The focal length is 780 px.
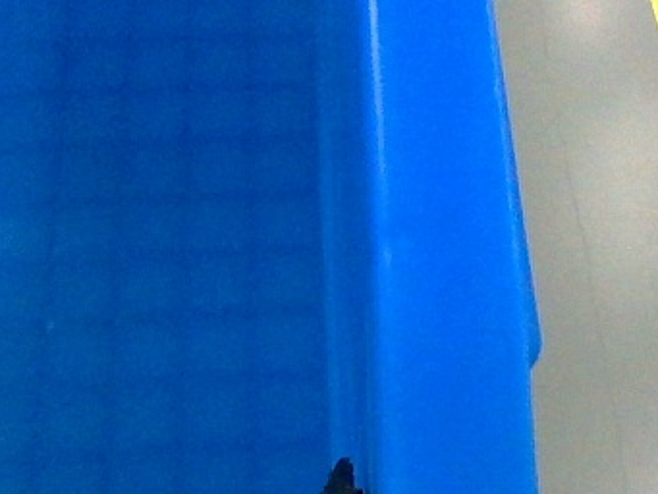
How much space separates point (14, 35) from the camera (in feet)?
0.94

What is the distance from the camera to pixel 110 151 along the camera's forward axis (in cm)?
26.4

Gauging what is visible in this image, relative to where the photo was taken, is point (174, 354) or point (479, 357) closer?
point (479, 357)

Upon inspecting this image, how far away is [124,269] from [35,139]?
0.06 metres

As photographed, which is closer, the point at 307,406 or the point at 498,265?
the point at 498,265

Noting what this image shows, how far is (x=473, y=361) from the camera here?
76mm

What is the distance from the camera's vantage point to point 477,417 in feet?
0.24

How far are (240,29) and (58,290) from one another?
112 millimetres

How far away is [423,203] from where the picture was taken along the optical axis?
0.268ft

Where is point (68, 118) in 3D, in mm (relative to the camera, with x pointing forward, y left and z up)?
(270, 88, 43)

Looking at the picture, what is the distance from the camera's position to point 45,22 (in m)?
0.29

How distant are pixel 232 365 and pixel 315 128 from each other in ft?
0.28

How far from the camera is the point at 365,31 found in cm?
9.0

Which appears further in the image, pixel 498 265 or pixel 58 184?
pixel 58 184

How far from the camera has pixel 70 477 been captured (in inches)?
8.84

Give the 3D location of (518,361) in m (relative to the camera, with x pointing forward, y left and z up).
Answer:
(0.076, -0.019, -0.012)

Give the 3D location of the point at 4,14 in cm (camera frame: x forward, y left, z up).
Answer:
(28.9, 11.6, 8.3)

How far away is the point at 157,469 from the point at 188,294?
55mm

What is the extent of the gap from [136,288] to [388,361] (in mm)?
180

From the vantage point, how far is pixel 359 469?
0.276ft
